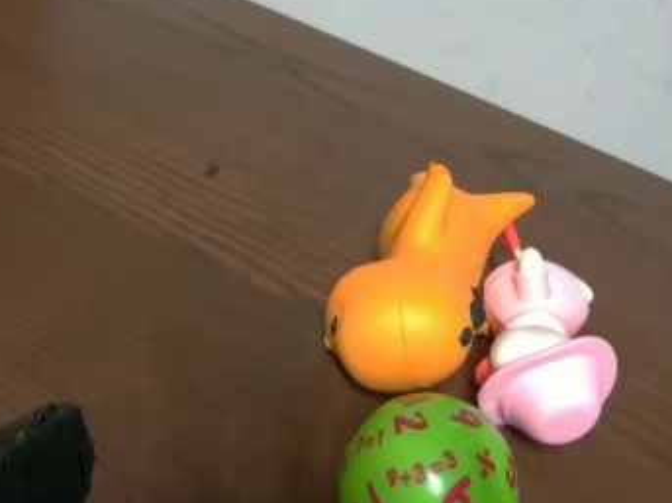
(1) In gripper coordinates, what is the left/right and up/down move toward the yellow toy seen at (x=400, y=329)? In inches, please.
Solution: 0.3 in right, then 3.6 in down
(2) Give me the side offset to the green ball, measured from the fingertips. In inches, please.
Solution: 0.7 in right
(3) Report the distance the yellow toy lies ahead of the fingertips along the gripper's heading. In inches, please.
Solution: ~6.1 in
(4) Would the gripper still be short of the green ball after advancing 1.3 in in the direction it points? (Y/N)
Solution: Y
